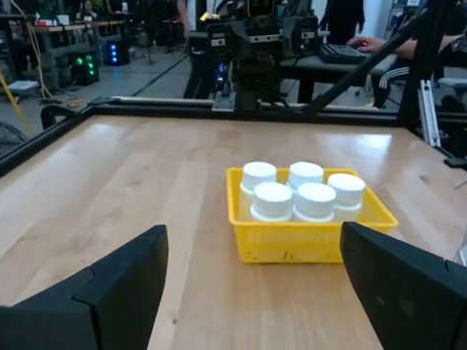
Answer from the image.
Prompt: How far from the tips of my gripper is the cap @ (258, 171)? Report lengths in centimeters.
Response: 22.7 centimeters

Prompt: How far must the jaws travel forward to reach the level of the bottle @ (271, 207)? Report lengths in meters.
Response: 0.167 meters

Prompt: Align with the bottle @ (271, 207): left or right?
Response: Right

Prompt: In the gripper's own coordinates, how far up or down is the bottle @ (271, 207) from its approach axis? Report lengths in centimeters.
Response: Down: 6.9 centimeters

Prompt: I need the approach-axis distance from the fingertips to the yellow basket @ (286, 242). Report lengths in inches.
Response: 6.5 inches

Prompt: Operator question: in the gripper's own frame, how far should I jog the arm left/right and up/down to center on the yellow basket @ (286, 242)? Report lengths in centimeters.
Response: Right: 4.9 centimeters, down: 10.4 centimeters

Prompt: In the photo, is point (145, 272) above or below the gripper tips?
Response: Below

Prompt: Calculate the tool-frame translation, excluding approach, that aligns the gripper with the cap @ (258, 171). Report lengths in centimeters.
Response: Right: 2.6 centimeters, down: 5.2 centimeters

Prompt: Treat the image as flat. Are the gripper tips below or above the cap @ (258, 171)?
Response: Below

